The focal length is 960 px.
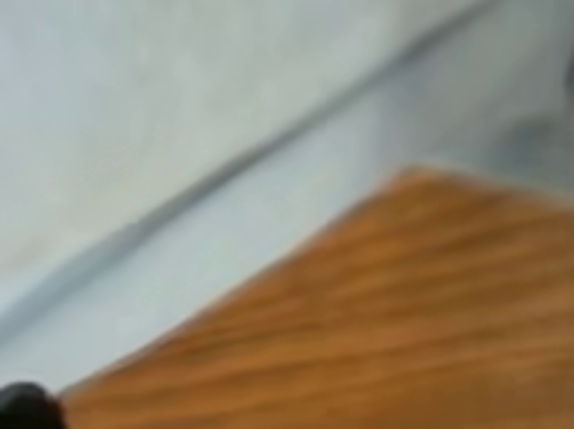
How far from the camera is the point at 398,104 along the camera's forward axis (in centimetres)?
18.1

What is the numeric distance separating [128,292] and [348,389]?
5.6cm

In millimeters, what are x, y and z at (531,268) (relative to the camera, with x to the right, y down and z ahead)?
(51, 12, 197)

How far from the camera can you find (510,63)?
0.169 metres

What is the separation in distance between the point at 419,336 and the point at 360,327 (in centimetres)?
1.4

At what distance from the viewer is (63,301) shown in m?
0.245

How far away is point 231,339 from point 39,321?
46mm

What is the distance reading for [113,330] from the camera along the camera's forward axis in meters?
0.248

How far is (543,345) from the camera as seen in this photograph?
0.669ft

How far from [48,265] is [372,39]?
99mm

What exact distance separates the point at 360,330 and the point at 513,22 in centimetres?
8.8

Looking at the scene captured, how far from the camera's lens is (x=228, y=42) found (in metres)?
0.175

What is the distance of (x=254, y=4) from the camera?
6.69 inches

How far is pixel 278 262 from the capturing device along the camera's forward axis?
22.5cm

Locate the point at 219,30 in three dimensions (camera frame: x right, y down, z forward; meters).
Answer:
(-0.012, -0.033, 0.174)

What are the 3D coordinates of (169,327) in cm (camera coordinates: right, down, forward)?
(-2.6, 2.6, 24.5)

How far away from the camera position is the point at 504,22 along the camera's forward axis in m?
0.165
